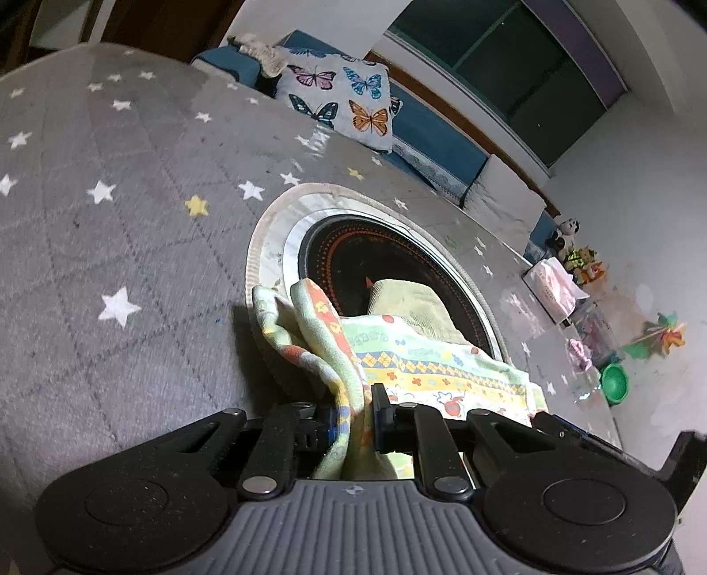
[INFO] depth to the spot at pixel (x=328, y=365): 15.0 centimeters
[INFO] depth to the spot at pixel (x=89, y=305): 13.1 centimeters
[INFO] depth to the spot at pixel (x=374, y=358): 20.0 centimeters
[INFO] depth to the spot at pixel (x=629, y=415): 144.5 centimeters
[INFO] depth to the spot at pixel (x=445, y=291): 37.1 centimeters
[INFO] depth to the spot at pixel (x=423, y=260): 38.5 centimeters
